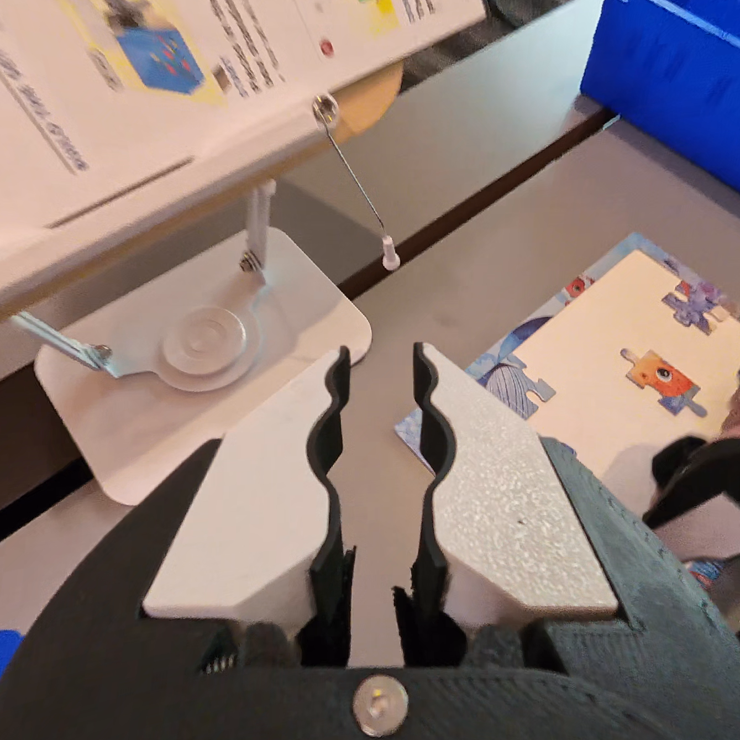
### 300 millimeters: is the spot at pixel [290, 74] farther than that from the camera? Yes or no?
No

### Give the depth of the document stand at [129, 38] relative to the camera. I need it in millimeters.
I'd estimate 190 millimeters.

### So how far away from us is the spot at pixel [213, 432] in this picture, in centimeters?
32.4 centimeters, roughly.

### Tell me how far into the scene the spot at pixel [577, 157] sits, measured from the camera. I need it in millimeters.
Maybe 463 millimeters.

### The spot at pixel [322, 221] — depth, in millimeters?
Approximately 425 millimeters.

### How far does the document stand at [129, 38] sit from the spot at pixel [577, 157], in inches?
Roughly 16.6 inches.

